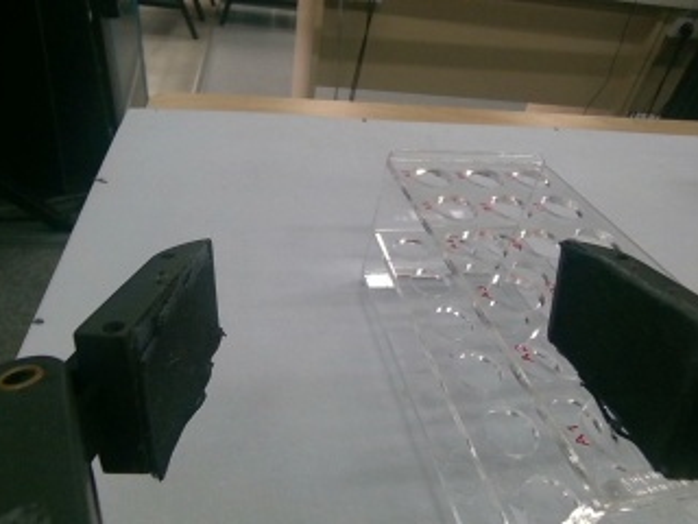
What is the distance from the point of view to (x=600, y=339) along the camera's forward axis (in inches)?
3.54

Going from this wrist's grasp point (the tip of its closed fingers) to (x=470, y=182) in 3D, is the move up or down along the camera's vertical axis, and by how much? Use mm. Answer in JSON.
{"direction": "up", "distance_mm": 35}

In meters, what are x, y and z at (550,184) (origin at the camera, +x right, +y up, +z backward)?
(0.088, 0.034, -0.210)

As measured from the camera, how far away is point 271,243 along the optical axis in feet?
0.869

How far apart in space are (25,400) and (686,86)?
1.755 metres

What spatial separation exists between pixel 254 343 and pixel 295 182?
0.486ft

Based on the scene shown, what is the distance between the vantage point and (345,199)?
1.034 ft

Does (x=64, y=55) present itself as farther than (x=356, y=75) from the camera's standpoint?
No

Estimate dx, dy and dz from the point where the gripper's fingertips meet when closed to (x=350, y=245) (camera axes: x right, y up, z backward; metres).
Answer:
(-0.006, 0.011, -0.162)

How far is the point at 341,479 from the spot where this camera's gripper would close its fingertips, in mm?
91

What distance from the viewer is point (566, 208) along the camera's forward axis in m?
0.196

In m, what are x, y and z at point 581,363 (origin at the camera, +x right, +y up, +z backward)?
(0.046, -0.020, -0.095)

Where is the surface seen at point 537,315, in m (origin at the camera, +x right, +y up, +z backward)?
(0.056, -0.016, -0.143)

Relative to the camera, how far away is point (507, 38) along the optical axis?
154.5 centimetres

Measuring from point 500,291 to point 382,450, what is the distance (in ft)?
0.245

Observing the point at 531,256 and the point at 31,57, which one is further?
the point at 31,57

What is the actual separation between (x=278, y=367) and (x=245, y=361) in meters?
0.014

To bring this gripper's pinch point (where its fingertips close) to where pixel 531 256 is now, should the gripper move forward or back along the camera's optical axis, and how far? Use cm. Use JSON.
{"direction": "forward", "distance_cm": 5.5}

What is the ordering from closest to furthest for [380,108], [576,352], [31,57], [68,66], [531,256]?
1. [576,352]
2. [531,256]
3. [380,108]
4. [31,57]
5. [68,66]

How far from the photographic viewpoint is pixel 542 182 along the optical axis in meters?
0.211

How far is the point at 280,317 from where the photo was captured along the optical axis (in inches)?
8.70

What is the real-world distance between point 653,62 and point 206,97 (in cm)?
174.7

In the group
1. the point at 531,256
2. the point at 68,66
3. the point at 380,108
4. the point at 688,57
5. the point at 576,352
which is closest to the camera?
the point at 576,352

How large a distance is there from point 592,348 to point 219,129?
34.2 cm

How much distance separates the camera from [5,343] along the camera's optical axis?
996mm

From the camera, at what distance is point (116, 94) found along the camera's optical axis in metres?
1.319

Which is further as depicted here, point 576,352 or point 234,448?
point 234,448
